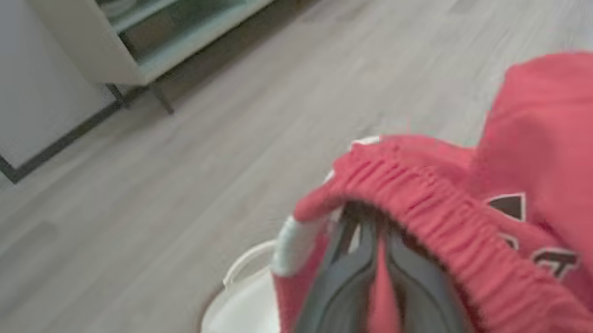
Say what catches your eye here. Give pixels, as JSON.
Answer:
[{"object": "garment", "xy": [561, 180]}]

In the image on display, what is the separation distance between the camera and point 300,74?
1502mm

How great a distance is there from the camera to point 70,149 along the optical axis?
68.39 inches

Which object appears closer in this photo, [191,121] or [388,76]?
[388,76]

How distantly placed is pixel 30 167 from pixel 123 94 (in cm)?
42.4

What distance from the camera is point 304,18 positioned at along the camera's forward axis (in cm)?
195.5

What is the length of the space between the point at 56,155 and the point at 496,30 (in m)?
1.620

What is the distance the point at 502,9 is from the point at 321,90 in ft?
2.203

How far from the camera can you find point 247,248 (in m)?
0.928

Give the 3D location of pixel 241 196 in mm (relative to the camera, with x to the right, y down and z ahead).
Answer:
(-129, 72, 1081)

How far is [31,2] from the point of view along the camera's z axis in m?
1.589

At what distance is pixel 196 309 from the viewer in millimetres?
851

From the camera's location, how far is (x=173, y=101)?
5.664 ft

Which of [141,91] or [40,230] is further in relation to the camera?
[141,91]

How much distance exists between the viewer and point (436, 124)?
0.992 m

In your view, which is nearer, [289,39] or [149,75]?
[149,75]

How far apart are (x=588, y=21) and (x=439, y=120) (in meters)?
0.574

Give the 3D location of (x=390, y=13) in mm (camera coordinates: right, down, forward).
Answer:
(372, -610, 1645)
